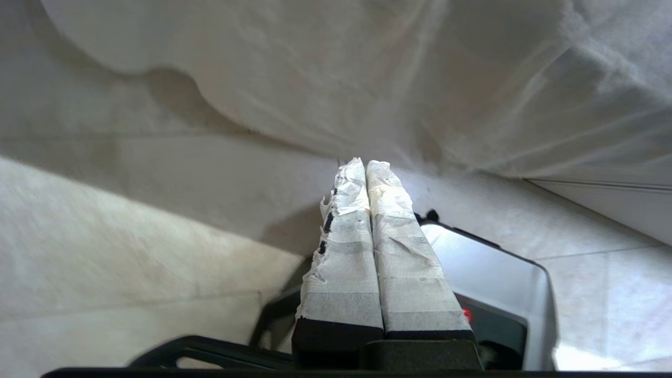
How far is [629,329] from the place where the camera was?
0.905m

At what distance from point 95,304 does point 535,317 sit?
0.810 m

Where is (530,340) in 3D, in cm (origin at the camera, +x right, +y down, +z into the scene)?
(32.4, 24.6, 56.6)

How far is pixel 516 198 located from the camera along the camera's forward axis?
0.806 meters

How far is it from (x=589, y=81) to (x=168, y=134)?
640 millimetres

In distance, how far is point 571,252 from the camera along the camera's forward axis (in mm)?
844

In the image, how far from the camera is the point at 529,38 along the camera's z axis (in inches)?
11.79

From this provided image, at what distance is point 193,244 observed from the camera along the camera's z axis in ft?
2.254

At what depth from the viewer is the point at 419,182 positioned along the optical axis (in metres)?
0.765

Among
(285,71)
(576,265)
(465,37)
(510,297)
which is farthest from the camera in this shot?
(576,265)

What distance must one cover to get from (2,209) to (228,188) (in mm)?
389

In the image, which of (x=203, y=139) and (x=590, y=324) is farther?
(x=590, y=324)

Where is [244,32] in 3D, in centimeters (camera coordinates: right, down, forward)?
(-9.2, -16.2, 33.9)

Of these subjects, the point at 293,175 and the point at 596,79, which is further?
the point at 293,175

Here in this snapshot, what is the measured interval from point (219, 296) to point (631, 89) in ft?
2.381

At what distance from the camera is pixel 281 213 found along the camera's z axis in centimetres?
71.0

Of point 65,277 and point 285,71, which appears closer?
point 285,71

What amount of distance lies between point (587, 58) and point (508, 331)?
436mm

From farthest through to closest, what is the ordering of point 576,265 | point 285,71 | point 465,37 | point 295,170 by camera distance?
point 576,265 > point 295,170 > point 285,71 > point 465,37

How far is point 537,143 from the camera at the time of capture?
0.415m

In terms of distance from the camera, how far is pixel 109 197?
0.640 m

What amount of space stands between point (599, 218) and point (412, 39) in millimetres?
810

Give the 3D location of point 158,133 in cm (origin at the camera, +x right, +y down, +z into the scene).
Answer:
(-33.3, -11.3, 63.5)
